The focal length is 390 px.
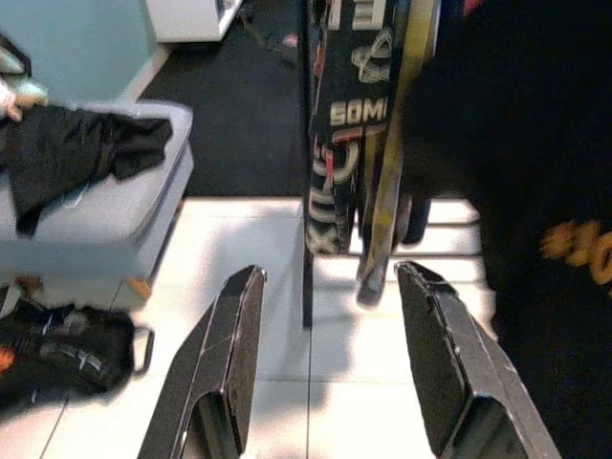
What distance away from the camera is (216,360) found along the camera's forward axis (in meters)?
0.07

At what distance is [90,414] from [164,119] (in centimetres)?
69.0

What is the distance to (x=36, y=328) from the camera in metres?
0.89

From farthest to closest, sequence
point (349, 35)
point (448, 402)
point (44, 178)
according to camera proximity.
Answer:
point (44, 178)
point (349, 35)
point (448, 402)

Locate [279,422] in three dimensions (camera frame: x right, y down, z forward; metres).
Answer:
(-0.061, 0.408, 0.808)

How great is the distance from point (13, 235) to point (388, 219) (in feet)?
2.33

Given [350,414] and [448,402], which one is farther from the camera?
[350,414]

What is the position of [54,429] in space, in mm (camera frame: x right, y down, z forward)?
(-536, 428, 813)

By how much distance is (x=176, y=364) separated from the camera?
2.93 inches

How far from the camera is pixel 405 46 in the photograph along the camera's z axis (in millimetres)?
376

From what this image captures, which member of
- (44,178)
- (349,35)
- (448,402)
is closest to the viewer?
(448,402)

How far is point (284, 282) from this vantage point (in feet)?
3.44

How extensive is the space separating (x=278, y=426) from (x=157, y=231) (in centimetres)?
51.4

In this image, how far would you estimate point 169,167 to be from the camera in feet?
2.97

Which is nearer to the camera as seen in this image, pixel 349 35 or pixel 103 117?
pixel 349 35

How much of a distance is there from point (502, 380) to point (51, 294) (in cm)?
118.0

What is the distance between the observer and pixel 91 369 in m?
0.82

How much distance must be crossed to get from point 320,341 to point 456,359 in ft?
2.91

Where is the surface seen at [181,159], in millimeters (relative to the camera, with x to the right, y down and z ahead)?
(-337, -180, 1019)

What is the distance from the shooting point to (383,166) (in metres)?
0.47

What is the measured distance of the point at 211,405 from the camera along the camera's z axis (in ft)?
0.22
